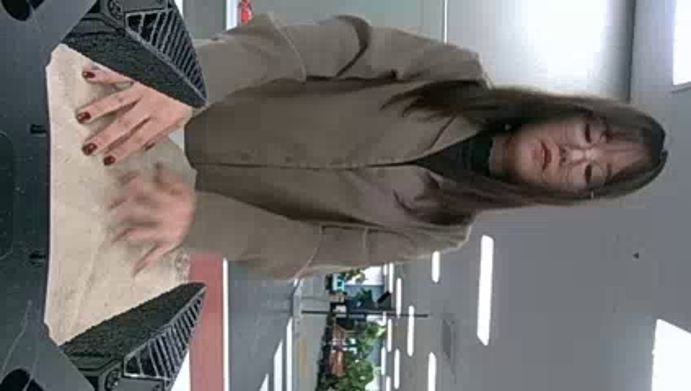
- depth reading for the spot at pixel <483, 250>: 4.22 meters.
- the spot at pixel <642, 85> depth value: 1.95 meters.
- closer: the spot at pixel <393, 18> or the spot at pixel <343, 347>: The spot at pixel <393, 18>.
- the spot at pixel <569, 266> observed depth: 2.58 meters.
- the spot at pixel <665, 308> depth (from camera): 1.79 meters.
